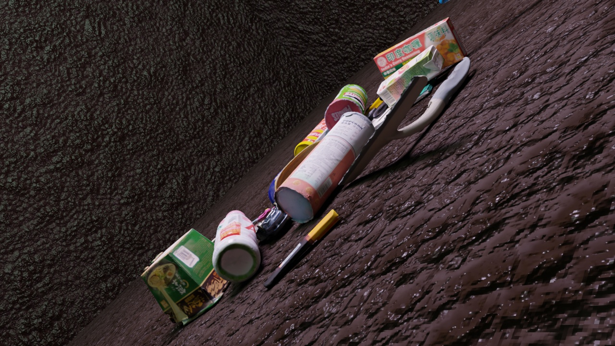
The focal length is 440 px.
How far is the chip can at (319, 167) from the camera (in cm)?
70.6
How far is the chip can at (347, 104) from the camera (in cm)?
91.0
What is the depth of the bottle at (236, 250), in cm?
70.6
